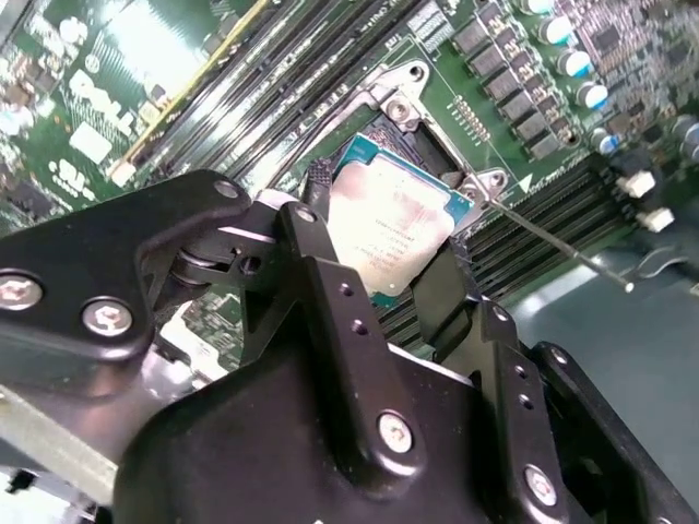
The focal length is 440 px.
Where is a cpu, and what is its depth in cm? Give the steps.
Location: (387, 225)
Endpoints: (332, 172), (432, 257)
Apparent span = √((432 − 332)² + (257 − 172)²) = 131 px
Physical span ≈ 4.5 cm
Distance = focal length × physical span ÷ apparent span = 440 × 4.5 ÷ 131 = 15.1 cm
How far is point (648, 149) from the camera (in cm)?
17.4
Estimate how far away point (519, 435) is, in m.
0.076
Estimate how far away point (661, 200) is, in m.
0.170
